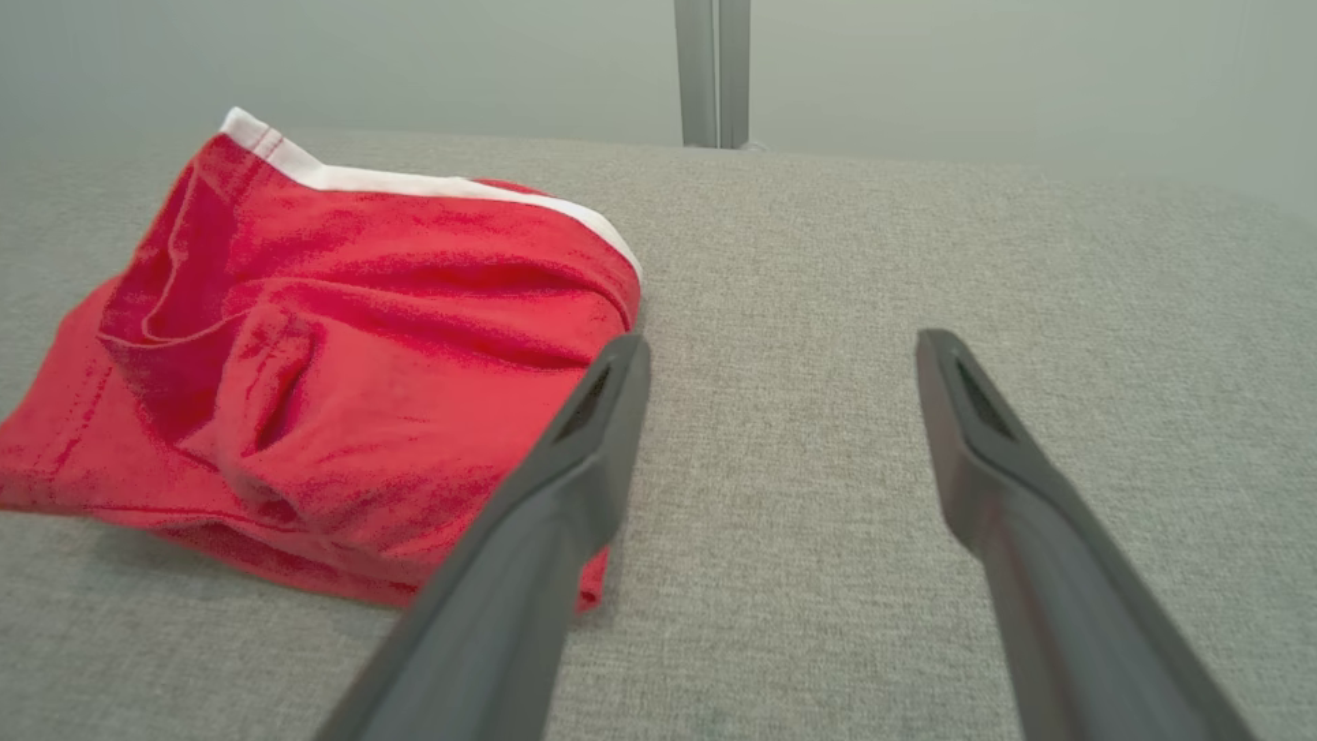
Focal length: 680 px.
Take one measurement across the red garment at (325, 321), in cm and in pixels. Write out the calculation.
Physical size ≈ 13.5 cm
Endpoints: (257, 572), (367, 170)
Apparent size = √((367 - 257)² + (572 - 170)²) = 417 px
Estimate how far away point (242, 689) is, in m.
0.164
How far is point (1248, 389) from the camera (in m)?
0.265
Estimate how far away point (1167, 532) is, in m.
0.209
